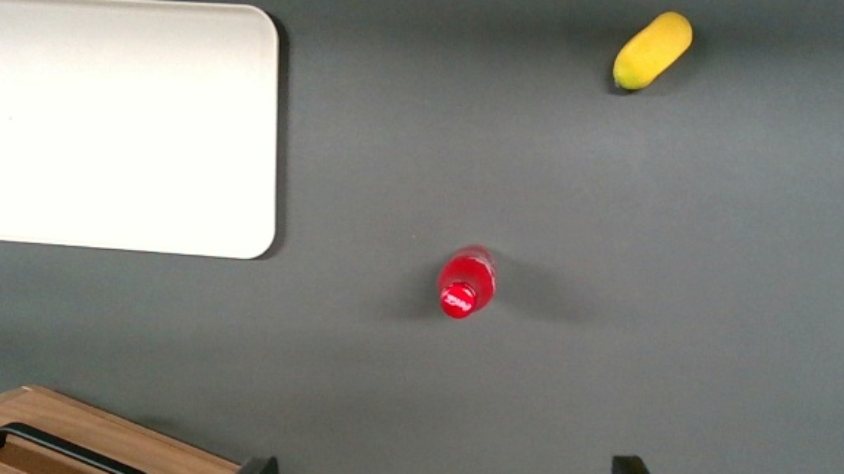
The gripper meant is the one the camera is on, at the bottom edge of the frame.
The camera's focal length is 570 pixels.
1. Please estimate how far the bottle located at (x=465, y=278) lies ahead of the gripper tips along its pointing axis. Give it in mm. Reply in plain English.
The forward distance from the fingertips along the gripper's axis to the bottle located at (x=465, y=278) is 315 mm.
